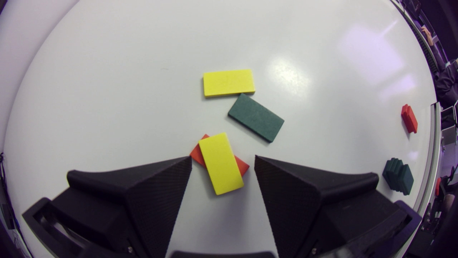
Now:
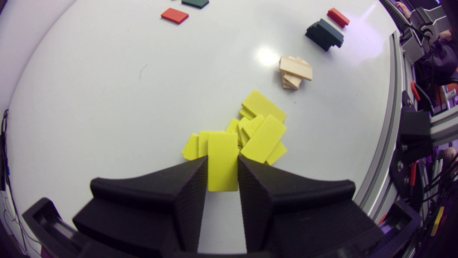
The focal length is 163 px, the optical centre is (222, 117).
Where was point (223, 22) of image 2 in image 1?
hidden
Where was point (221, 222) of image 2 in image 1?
out of view
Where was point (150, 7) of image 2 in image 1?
[160, 110]
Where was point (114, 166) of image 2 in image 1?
out of view
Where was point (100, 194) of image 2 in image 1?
on the gripper
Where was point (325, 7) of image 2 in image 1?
[399, 98]
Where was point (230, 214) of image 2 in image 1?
out of view
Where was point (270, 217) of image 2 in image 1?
on the gripper
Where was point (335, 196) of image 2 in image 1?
on the gripper
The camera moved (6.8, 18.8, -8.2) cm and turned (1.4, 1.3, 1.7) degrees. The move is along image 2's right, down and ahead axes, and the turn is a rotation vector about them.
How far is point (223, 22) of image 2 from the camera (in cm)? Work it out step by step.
Match in image 1: hidden, so can't triangulate
Estimated depth ≈ 19.9 cm
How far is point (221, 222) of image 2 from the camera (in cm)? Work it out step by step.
Match in image 1: out of view, so can't triangulate
Estimated depth ≈ 13.7 cm
